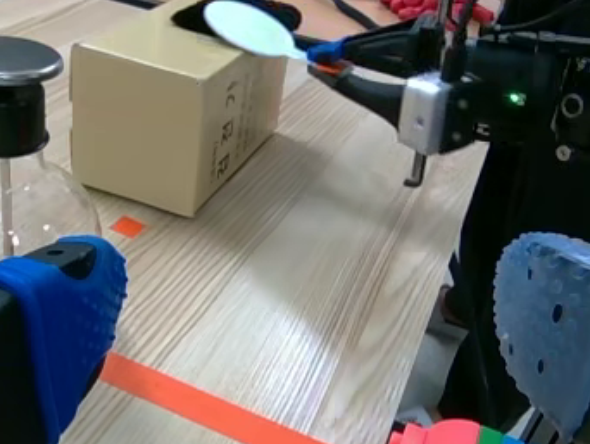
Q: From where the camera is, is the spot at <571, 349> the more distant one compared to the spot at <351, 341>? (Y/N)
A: N
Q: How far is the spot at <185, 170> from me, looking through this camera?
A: Somewhere near 45.3 cm.
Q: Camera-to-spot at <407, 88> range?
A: 39.8 cm from the camera.
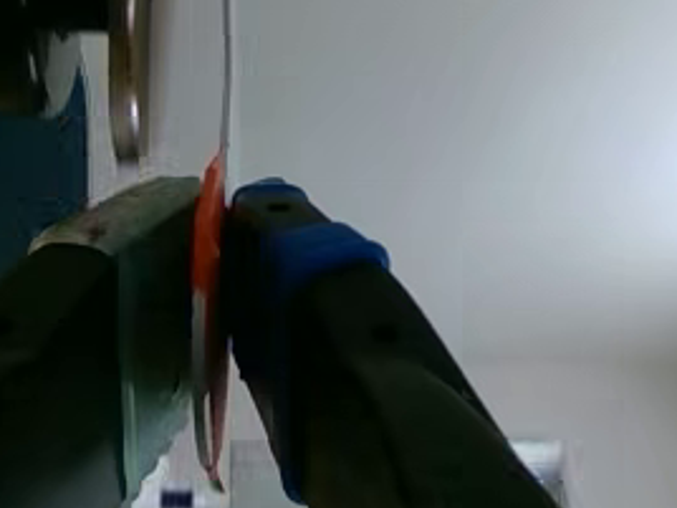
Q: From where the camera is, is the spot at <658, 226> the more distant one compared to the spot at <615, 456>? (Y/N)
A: N
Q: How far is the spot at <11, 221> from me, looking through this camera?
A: Somewhere near 58.9 cm.
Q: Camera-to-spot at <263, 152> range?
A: 182.9 cm from the camera.
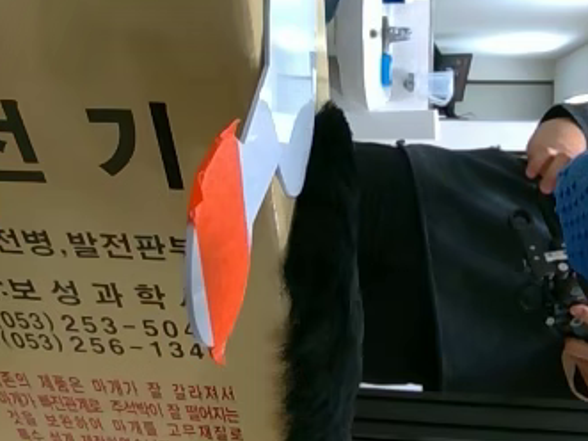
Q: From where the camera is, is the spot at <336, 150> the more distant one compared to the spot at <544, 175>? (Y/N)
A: N
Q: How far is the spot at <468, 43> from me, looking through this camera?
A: Somewhere near 310.5 cm.
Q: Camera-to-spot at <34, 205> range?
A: 14.7 cm from the camera.
